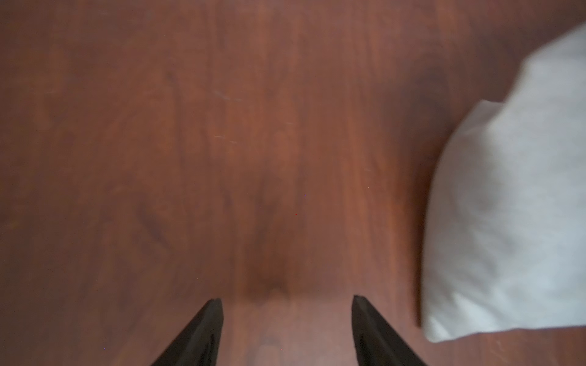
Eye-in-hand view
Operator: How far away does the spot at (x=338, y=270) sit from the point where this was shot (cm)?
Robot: roughly 15.2 centimeters
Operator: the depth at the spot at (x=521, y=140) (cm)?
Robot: roughly 10.7 centimeters
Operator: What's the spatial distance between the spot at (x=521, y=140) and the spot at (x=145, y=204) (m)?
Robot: roughly 0.235 meters
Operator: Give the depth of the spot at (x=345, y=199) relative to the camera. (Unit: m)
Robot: roughly 0.164 meters
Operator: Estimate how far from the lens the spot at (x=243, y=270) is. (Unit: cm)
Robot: roughly 14.8 centimeters
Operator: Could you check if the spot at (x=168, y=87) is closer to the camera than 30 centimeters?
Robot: yes
